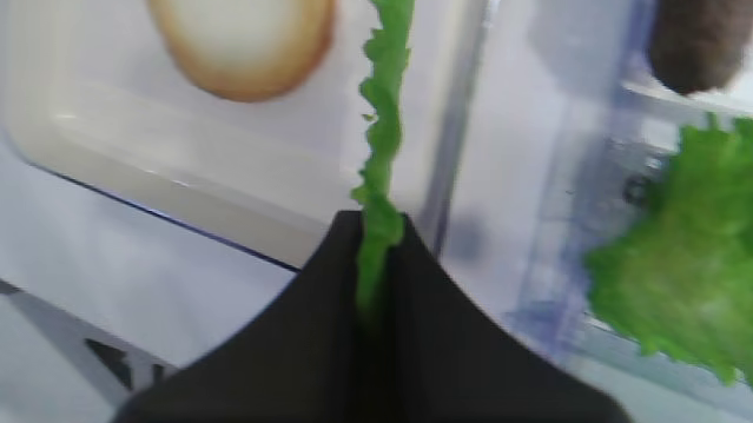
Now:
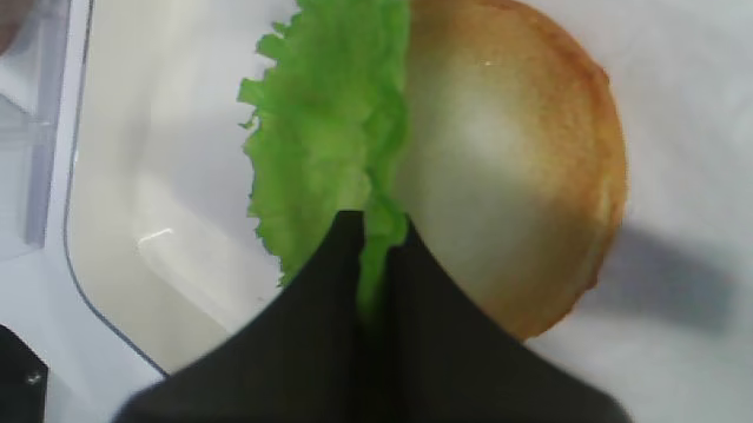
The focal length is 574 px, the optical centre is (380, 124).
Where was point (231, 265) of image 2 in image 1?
[125, 107]
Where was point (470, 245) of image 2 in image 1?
[266, 13]
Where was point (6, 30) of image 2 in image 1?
out of view
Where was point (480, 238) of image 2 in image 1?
[270, 7]
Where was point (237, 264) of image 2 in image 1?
[130, 104]
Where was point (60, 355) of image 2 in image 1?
out of view
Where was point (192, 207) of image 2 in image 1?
[94, 74]
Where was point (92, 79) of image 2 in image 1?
out of view
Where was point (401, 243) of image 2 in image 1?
on the gripper
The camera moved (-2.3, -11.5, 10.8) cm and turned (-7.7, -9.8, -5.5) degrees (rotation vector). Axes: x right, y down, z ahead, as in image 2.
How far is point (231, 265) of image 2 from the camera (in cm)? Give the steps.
Match in image 1: (125, 107)
Lens distortion: small
With the camera's turn undone = (125, 107) rotated by (7.7, 9.8, 5.5) degrees = (239, 13)
Shift in y = 13 − 265 = -252 px
Pixels from centre = 13 − 124 = -111 px
Depth = (focal length × move down − pixels from centre × move ahead) ÷ shift = (574 × (-11.5) − (-111) × 10.8) ÷ (-252) = (-6601 − (-1198.8)) ÷ (-252) = -5402.2 ÷ (-252) = 21.4 cm
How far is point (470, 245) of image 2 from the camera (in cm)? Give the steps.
Match in image 1: (266, 13)
Lens distortion: small
With the camera's turn undone = (266, 13) rotated by (7.7, 9.8, 5.5) degrees = (378, -73)
Shift in y = -73 − 245 = -318 px
Pixels from centre = -73 − 124 = -197 px
Depth = (focal length × move down − pixels from centre × move ahead) ÷ shift = (574 × (-11.5) − (-197) × 10.8) ÷ (-318) = (-6601 − (-2127.6)) ÷ (-318) = -4473.4 ÷ (-318) = 14.1 cm
